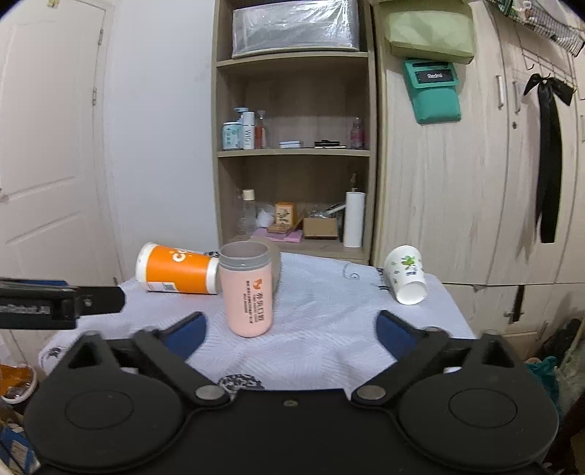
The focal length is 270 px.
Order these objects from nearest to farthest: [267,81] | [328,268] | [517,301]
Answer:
[328,268]
[517,301]
[267,81]

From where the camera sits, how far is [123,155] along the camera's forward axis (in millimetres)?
1220

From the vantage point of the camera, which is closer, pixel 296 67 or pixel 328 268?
pixel 328 268

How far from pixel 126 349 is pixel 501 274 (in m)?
0.963

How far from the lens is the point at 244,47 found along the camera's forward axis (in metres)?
0.642

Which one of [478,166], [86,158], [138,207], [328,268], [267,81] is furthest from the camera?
[138,207]

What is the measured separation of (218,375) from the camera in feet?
0.878

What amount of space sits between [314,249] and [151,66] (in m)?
1.260

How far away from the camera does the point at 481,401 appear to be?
0.144 ft

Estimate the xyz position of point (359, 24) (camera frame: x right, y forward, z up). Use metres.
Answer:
(0.202, 0.576, 0.678)

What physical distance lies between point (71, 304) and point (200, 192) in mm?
1221

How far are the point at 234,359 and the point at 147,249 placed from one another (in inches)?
9.91

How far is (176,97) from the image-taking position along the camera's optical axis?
42.68 inches

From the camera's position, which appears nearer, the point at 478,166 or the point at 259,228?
the point at 478,166

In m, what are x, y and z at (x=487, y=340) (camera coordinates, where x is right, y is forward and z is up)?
(0.067, 0.071, -0.030)

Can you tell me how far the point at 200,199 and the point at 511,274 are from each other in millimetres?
1353

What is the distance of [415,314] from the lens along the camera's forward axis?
1.229ft

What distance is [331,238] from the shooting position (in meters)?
0.957

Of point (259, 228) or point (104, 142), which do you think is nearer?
point (259, 228)

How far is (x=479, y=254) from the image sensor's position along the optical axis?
0.682 m

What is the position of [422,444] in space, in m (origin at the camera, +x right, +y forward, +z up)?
(0.025, 0.037, -0.037)

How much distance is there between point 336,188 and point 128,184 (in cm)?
112.2

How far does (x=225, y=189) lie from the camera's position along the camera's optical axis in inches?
34.80
